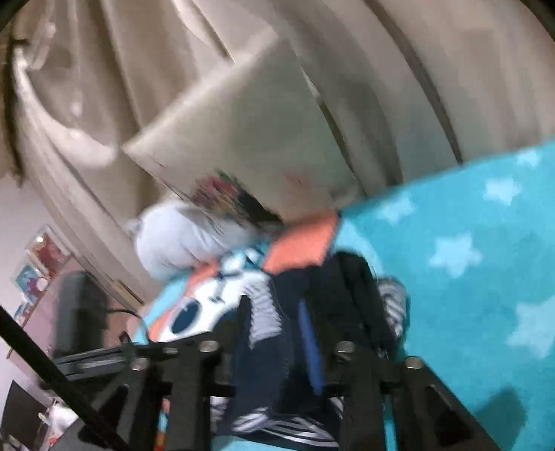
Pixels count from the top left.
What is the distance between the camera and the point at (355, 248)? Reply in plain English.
The distance from the camera to the point at (355, 248) is 267 mm.
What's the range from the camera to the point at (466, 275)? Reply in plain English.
The estimated depth of the point at (466, 275) from the camera is 143 mm.
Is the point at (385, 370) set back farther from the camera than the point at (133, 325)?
No.
